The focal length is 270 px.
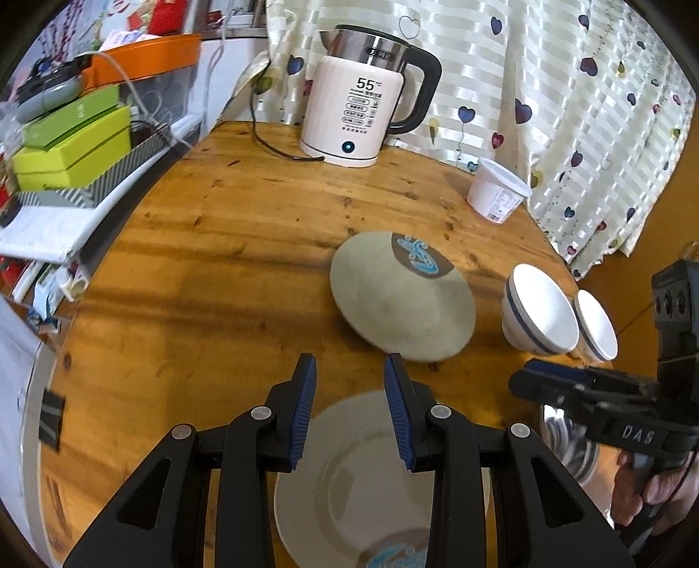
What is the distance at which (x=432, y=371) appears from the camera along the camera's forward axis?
219 mm

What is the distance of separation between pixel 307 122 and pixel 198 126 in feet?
1.033

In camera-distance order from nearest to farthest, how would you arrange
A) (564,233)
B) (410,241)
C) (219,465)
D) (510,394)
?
(219,465), (510,394), (410,241), (564,233)

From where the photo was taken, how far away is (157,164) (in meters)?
0.353

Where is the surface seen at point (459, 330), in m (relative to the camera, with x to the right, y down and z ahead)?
(0.105, 0.035, 0.234)

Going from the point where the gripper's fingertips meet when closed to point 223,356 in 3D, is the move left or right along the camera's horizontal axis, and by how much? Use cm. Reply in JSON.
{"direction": "left", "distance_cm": 9.2}

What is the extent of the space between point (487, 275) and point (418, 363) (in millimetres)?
186

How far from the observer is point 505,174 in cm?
39.6

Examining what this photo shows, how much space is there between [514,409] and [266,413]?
0.246 metres

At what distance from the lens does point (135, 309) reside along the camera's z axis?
17.8 cm

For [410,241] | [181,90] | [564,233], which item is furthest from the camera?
[564,233]

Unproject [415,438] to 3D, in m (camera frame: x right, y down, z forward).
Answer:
(0.020, 0.043, 0.069)

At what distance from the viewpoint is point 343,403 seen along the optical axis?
0.171 meters

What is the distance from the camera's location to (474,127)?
20.85 inches

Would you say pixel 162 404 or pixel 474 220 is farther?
pixel 474 220

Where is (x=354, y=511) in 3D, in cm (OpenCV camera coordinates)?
(0.4, 14.4, 13.3)

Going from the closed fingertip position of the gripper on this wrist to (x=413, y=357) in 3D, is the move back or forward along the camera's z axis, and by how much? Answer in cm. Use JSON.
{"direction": "forward", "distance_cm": 6.9}

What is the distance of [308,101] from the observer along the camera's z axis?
36.3 cm

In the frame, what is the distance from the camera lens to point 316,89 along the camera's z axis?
331mm

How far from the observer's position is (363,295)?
23.6 centimetres

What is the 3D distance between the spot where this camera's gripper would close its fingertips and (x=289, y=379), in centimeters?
7.5

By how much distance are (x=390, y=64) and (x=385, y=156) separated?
0.670ft

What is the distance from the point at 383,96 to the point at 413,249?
25.0cm

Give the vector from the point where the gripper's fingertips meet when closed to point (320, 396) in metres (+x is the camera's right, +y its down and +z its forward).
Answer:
(-0.020, 0.040, 0.054)

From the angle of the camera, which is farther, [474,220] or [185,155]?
[474,220]

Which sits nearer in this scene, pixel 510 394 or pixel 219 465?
pixel 219 465

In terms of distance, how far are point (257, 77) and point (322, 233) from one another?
38.4 centimetres
